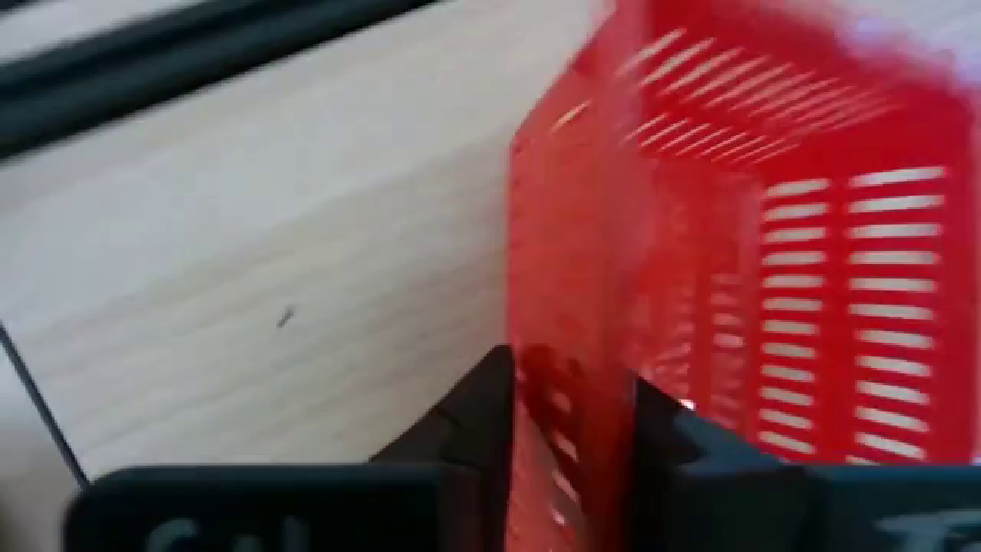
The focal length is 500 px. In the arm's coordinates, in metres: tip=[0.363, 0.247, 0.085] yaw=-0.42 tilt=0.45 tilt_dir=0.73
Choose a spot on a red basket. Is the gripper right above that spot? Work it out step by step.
Red basket: at (741, 186)
Where the gripper would land: (502, 352)
Error right in the image ≈ 0.072 m
Error up in the image ≈ 0.051 m
Image right, in the arm's axes = (cos(yaw), sin(yaw)) = (cos(-0.42), sin(-0.42)) = (0.913, -0.408)
Image up, in the arm's axes = (-sin(yaw), cos(yaw)) = (0.408, 0.913)
Move = error right × image right + error up × image up = 0.072 × (0.913, -0.408) + 0.051 × (0.408, 0.913) = (0.087, 0.017) m
Target = tip + move = (0.363, 0.247) + (0.087, 0.017) = (0.450, 0.264) m
Distance to move = √(0.087² + 0.017²) = 0.089 m
Lined up (within 0.02 m)? 0.089 ≥ 0.02, so no
